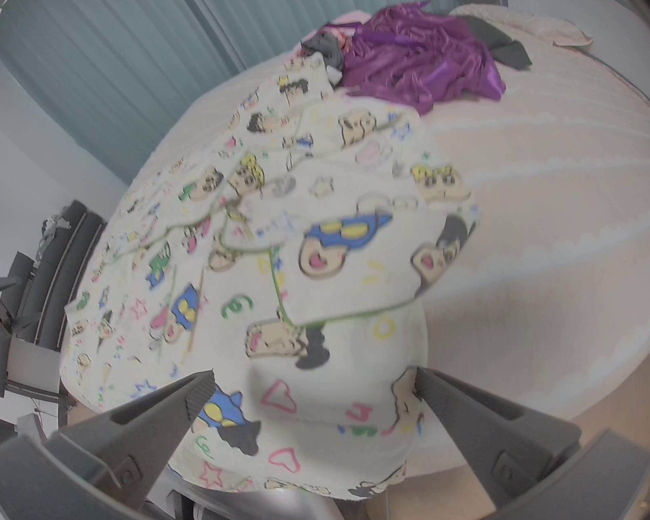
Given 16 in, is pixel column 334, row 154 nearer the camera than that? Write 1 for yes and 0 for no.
1

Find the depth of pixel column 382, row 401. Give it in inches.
3.4 in

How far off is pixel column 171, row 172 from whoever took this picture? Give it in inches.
13.5 in

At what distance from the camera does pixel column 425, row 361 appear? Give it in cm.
9.2 cm

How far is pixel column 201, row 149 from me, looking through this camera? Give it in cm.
34.4 cm

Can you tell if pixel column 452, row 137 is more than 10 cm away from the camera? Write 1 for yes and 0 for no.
1

